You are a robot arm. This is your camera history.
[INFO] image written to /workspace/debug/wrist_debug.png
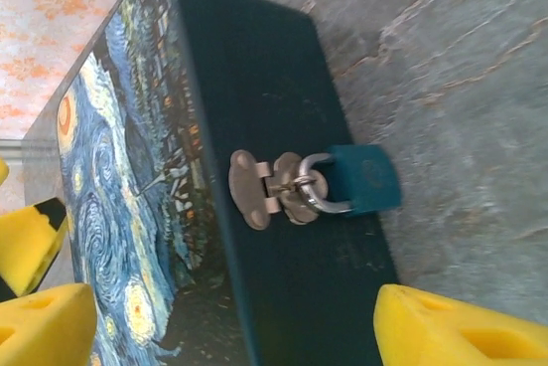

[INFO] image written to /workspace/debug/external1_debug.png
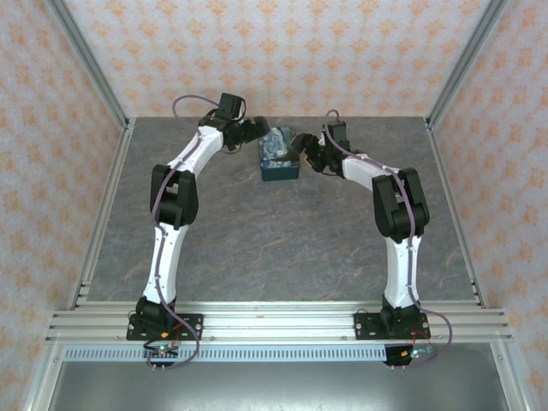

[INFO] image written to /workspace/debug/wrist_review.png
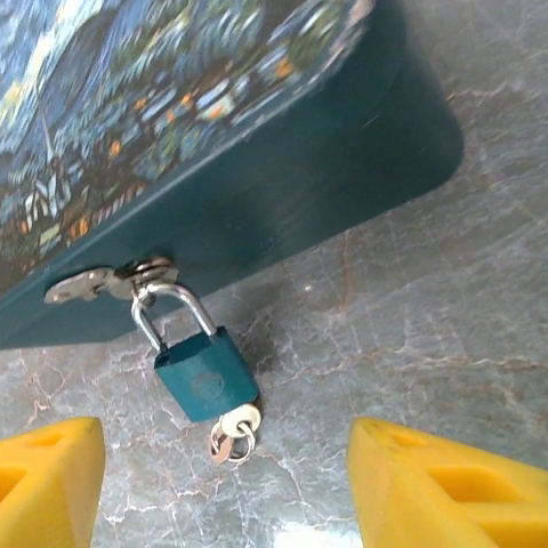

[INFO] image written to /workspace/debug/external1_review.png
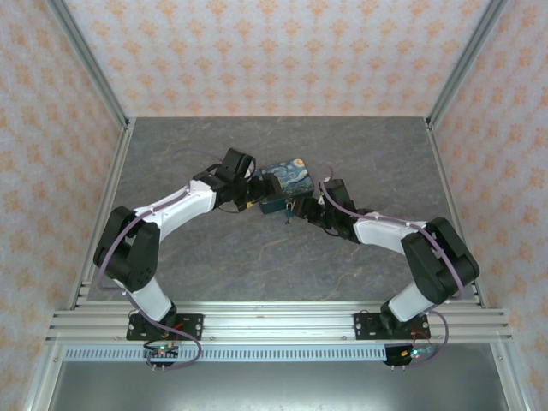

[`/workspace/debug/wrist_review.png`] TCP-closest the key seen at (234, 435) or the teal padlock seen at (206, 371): The teal padlock
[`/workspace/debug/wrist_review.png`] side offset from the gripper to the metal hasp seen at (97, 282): Left 1.2 inches
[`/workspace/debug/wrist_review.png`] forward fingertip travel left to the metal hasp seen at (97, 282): 1.1 inches
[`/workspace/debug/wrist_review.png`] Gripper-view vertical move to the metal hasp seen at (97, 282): Up
